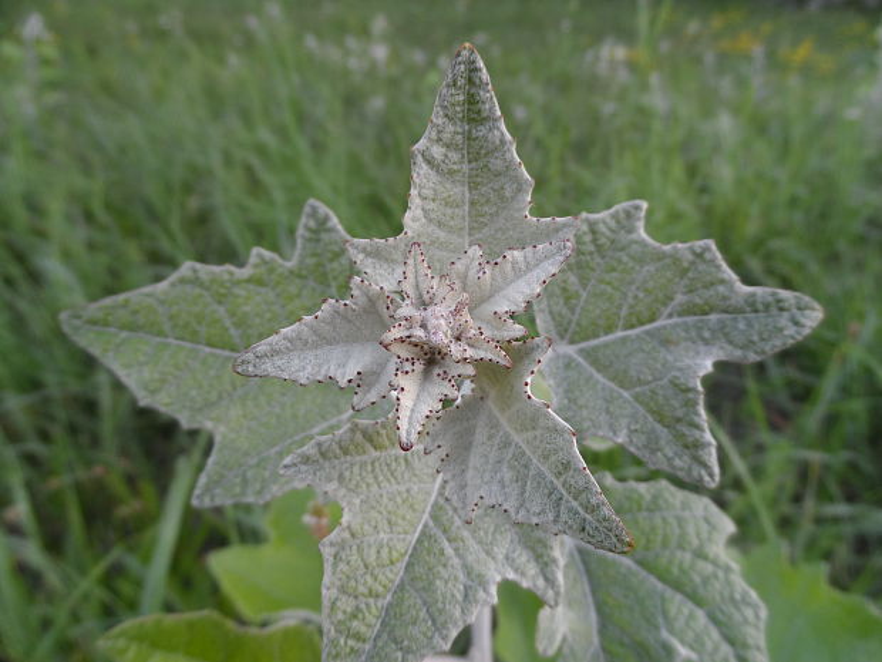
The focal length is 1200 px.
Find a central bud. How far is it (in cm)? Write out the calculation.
Location: (433, 329)
Opposite edges: (383, 343), (470, 318)
Span in the image = √((470 − 383)² + (343 − 318)²) = 91 px
True span ≈ 2.0 cm
Distance from the camera = focal length × true span ÷ span in the image = 1200 × 2.0 ÷ 91 = 26.4 cm
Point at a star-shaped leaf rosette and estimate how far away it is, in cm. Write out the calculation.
Location: (457, 322)
Opposite edges: (457, 53), (512, 518)
Span in the image = √((512 − 457)² + (518 − 53)²) = 468 px
True span ≈ 10.8 cm
Distance from the camera = focal length × true span ÷ span in the image = 1200 × 10.8 ÷ 468 = 27.7 cm
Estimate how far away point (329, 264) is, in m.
0.327
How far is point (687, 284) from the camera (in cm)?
30.8
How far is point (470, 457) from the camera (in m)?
0.285
